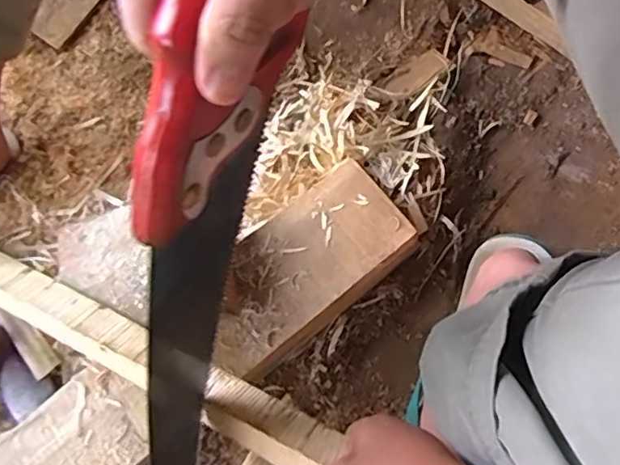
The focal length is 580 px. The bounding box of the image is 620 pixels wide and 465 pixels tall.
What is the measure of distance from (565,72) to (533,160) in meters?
0.097

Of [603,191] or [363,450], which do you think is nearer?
[363,450]

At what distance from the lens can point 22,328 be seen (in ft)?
1.815

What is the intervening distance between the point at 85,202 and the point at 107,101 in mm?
132

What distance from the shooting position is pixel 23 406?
0.550 metres

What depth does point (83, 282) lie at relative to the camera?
48.0cm

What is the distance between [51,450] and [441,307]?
346 mm

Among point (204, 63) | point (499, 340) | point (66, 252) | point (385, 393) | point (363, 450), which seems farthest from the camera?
point (385, 393)

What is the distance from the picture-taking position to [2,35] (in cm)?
50.9

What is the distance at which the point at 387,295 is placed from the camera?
54.8cm

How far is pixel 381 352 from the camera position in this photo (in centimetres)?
55.1

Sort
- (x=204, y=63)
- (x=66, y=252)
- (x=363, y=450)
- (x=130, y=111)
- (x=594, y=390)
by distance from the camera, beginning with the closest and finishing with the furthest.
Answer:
(x=594, y=390)
(x=204, y=63)
(x=363, y=450)
(x=66, y=252)
(x=130, y=111)

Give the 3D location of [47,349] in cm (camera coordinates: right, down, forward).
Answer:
(-22.2, 9.8, 54.3)

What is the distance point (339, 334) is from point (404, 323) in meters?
0.064

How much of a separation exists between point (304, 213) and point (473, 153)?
18.3cm

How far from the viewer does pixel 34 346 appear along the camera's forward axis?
1.783ft

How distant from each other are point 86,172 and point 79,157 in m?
0.022

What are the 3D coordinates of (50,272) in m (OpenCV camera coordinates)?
(-0.238, 0.034, 0.580)

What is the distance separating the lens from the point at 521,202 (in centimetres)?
56.0

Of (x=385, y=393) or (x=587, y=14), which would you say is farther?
(x=385, y=393)

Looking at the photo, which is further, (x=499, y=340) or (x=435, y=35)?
(x=435, y=35)

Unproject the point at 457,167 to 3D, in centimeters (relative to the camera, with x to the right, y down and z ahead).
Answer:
(14.6, -6.4, 55.7)

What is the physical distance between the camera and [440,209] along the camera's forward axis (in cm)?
54.7
